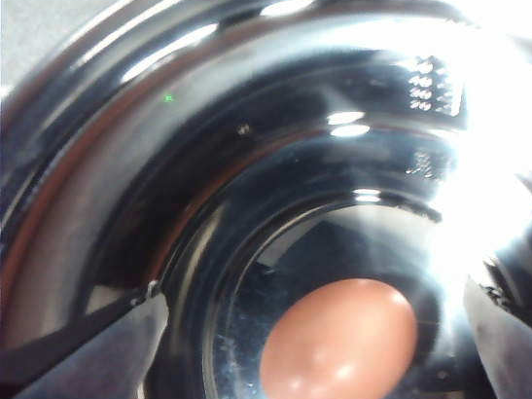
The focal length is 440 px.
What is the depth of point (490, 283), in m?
0.180
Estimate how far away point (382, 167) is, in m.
0.185
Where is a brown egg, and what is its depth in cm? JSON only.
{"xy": [339, 344], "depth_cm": 13.5}
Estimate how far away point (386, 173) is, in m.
0.187
